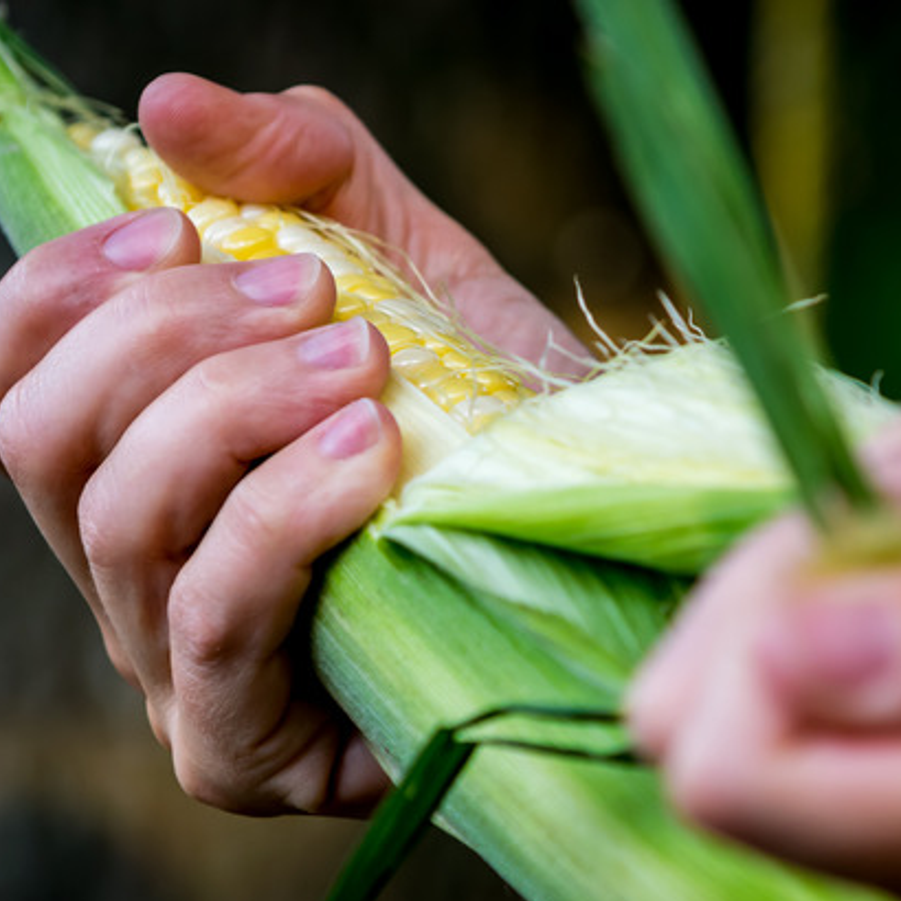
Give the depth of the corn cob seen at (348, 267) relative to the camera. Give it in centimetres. Somewhere near 29.8 cm.
